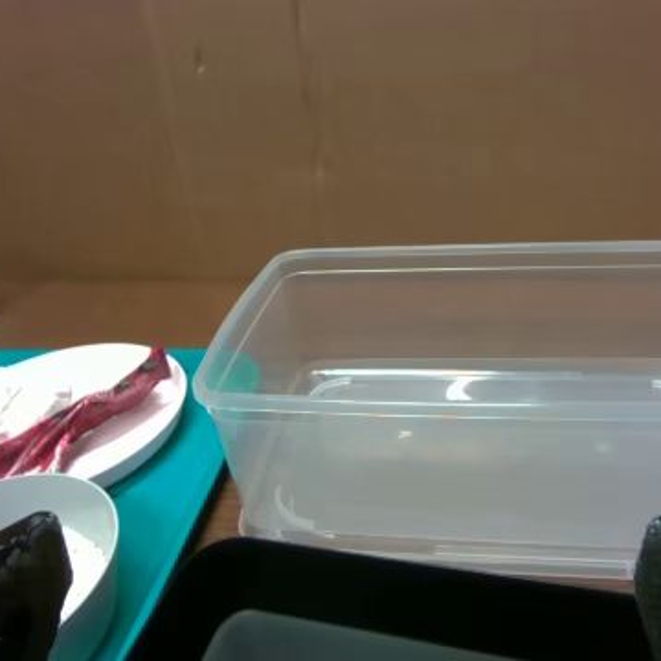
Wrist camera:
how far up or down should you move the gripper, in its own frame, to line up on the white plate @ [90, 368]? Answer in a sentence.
The gripper's vertical error to the white plate @ [90, 368], expressed in its own frame, is 16.1 cm down.
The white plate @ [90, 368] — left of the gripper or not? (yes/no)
Yes.
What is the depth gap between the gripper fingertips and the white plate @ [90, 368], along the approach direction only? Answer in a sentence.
Ignoring sideways offset, the white plate @ [90, 368] is ahead of the fingertips along the tool axis by 35.7 cm.
